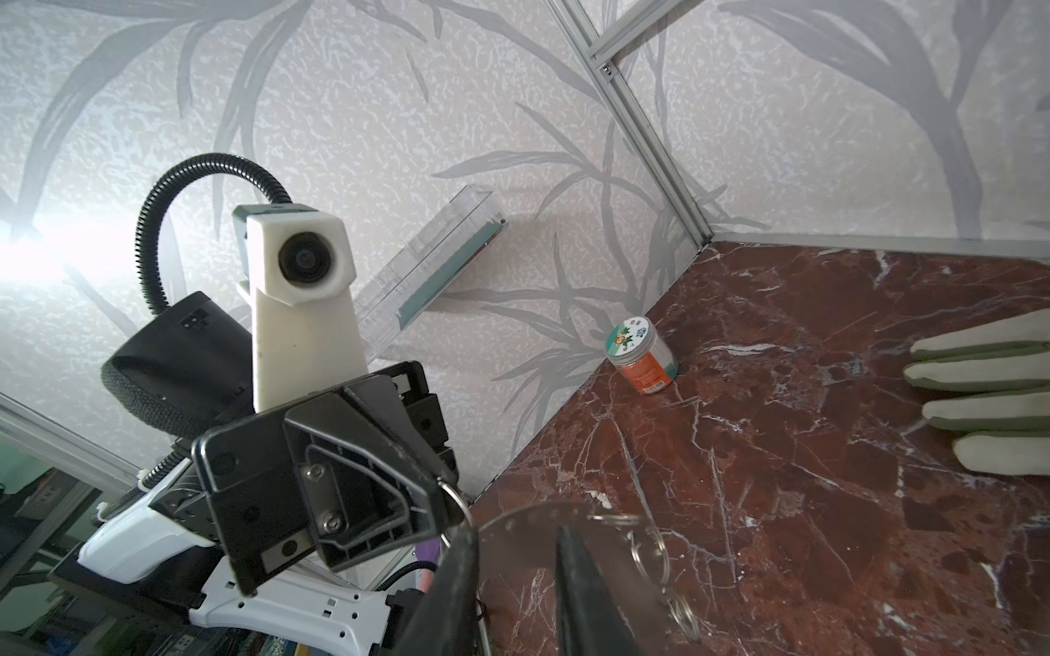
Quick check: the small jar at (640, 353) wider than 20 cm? no
